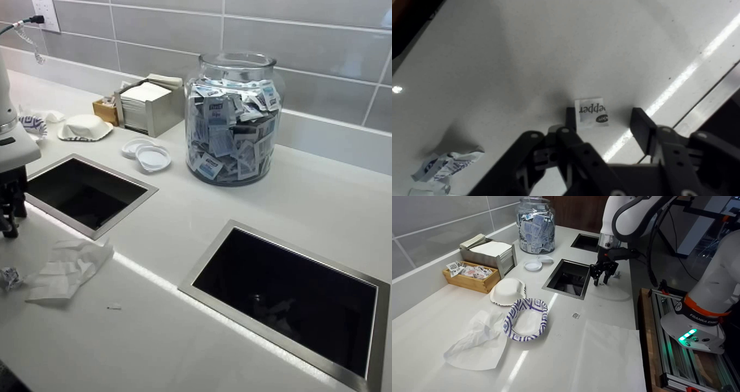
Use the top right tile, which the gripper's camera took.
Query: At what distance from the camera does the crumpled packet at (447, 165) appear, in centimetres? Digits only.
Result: 15.9
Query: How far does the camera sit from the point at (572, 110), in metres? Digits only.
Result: 0.156
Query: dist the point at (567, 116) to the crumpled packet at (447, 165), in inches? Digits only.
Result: 4.1
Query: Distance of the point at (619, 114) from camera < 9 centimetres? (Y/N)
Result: N.
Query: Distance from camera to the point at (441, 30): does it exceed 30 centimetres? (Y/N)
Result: N.
